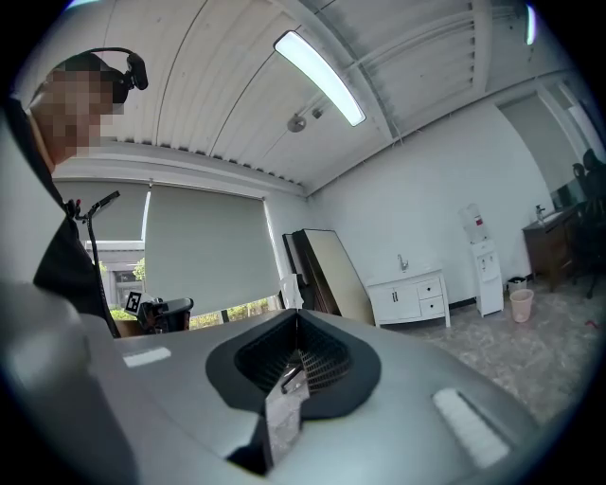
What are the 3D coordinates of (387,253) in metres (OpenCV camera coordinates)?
(1.436, 0.216, 2.136)

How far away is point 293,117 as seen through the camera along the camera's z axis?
1163mm

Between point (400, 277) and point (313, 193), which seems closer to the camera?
point (400, 277)

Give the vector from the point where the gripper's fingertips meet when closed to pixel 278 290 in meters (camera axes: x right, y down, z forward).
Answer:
(-0.327, 0.733, 2.058)

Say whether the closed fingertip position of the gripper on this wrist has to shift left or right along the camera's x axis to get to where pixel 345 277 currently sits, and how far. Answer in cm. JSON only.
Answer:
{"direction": "right", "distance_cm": 72.0}

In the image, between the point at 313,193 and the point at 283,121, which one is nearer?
the point at 283,121

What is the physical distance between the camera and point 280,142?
1.810 meters

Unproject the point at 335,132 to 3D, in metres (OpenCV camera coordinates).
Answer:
(0.524, -1.599, 1.797)

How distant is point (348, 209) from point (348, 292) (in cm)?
148.7

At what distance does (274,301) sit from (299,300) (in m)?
0.901

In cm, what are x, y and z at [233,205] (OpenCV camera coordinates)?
(-104.4, -55.0, 209.4)

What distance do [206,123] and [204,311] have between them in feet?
7.101

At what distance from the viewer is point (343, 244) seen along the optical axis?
8.812ft

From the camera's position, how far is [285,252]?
226.1 cm

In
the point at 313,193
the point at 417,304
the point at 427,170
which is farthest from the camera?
the point at 313,193

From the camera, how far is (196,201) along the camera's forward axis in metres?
1.695

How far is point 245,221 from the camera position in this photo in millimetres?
2170

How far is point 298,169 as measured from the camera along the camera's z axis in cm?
247.7

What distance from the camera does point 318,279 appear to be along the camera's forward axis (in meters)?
1.973

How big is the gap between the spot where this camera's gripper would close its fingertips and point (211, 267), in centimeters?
187.7

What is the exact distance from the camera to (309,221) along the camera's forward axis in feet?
9.784

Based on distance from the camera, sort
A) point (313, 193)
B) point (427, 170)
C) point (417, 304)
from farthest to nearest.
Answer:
point (313, 193)
point (427, 170)
point (417, 304)

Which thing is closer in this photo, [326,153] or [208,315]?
[208,315]

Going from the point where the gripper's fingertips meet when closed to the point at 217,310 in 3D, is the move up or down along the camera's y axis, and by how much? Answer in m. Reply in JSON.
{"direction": "down", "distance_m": 0.785}

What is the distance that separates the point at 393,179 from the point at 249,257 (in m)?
2.609

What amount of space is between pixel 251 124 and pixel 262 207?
1357 mm

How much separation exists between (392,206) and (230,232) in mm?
2540
